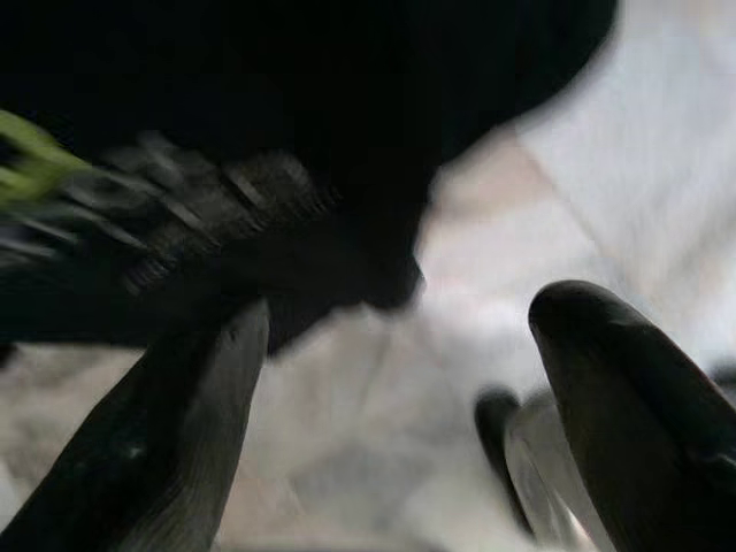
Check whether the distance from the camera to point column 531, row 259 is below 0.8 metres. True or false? true
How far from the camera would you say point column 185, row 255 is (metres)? 0.241 metres
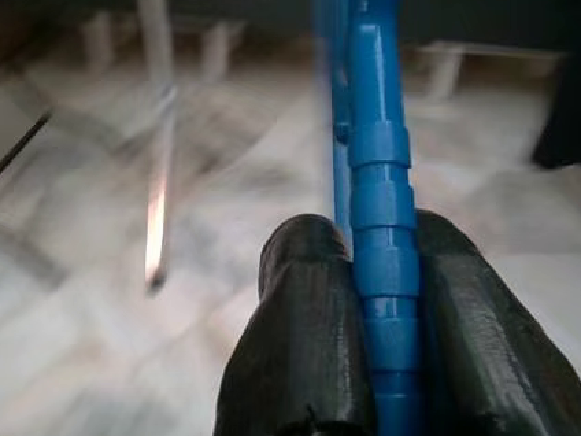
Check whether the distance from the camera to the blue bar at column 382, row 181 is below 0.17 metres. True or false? true
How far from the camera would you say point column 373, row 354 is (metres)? 0.069 metres
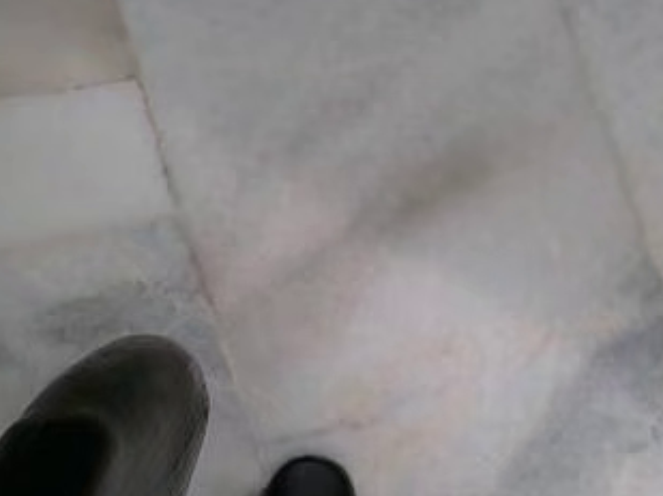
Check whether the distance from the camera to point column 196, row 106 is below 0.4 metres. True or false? false
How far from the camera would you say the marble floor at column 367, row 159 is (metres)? 0.654 metres
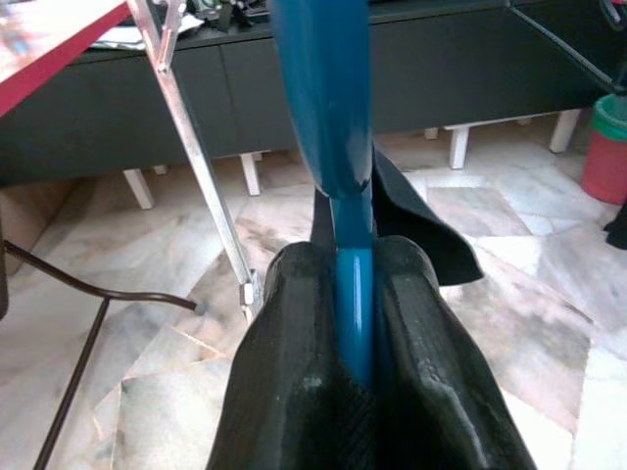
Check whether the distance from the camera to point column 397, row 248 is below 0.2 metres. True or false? true
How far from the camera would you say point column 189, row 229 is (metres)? 1.279 metres
